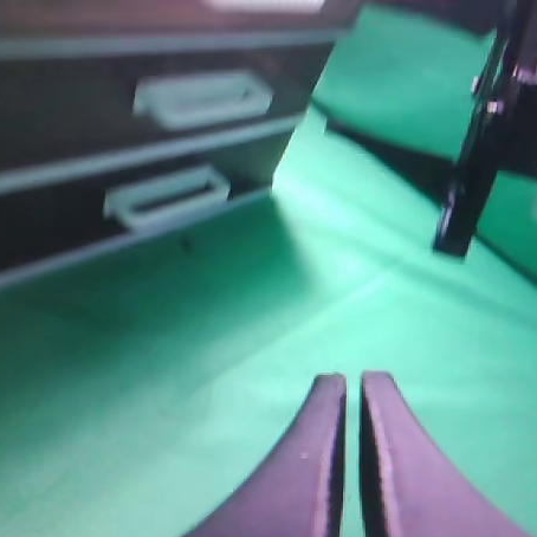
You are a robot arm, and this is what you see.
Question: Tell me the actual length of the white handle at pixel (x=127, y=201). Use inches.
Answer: 4.0 inches.

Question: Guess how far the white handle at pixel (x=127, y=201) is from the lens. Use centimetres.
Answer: 44.3 centimetres.

